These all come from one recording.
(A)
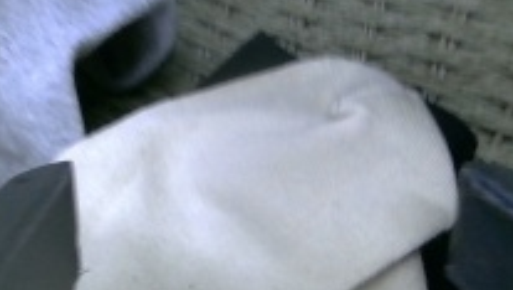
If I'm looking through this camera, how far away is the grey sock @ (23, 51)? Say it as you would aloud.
sixteen centimetres
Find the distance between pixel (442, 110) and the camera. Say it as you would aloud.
eighteen centimetres
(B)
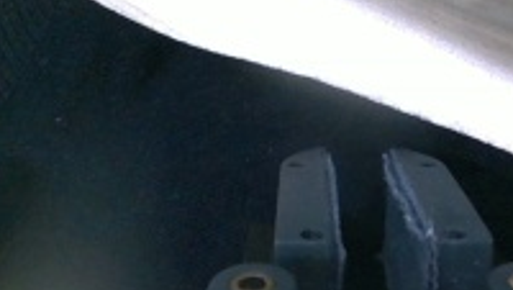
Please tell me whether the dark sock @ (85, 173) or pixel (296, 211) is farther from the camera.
the dark sock @ (85, 173)
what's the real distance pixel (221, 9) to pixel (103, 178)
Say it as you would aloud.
six centimetres
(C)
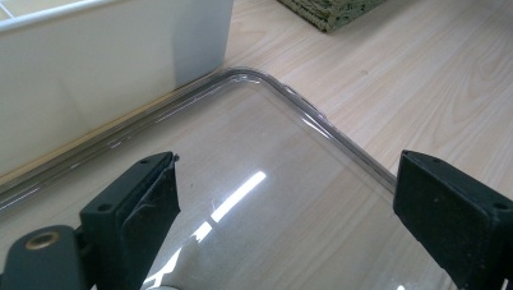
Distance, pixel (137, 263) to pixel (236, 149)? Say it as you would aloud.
eleven centimetres
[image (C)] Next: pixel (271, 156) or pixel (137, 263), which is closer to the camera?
pixel (137, 263)
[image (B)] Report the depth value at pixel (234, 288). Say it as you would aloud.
seven centimetres
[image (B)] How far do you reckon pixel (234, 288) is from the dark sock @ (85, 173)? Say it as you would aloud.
eight centimetres
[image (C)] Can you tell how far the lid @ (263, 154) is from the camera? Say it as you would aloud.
seventeen centimetres
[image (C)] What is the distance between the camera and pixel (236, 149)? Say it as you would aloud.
seventeen centimetres
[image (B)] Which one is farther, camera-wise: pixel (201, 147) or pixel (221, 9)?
pixel (221, 9)
